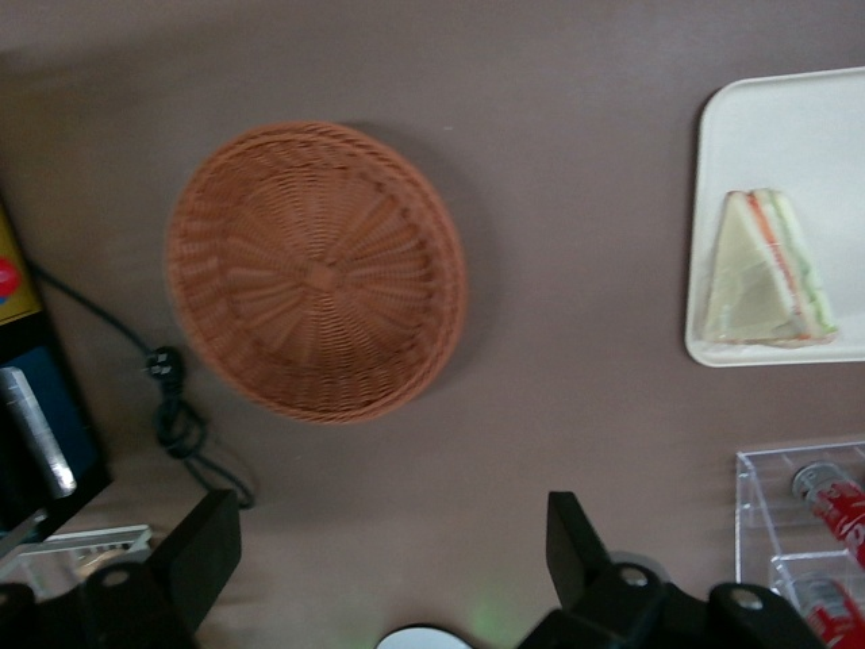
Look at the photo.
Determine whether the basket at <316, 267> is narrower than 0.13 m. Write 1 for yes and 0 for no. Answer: 0
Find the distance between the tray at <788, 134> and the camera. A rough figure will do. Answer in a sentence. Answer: I'd say 0.46 m.
